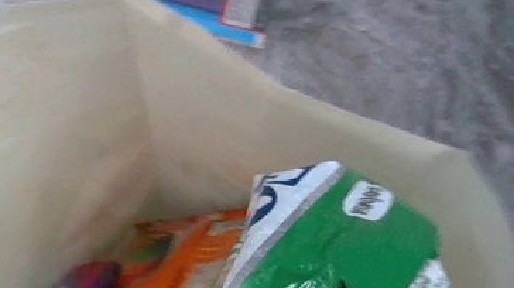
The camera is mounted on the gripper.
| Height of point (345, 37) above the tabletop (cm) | 0 |
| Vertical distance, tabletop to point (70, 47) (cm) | 24 |
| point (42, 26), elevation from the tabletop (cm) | 25 |
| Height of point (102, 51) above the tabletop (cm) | 23 |
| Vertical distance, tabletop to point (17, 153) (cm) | 20 |
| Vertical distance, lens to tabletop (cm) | 40 |
